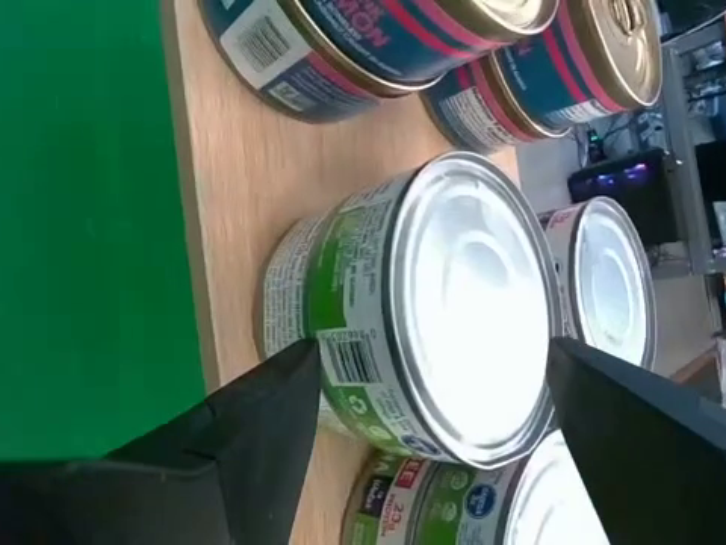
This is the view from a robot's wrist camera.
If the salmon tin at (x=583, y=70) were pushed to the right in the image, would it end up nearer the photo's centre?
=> no
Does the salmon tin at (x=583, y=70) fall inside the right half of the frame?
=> yes
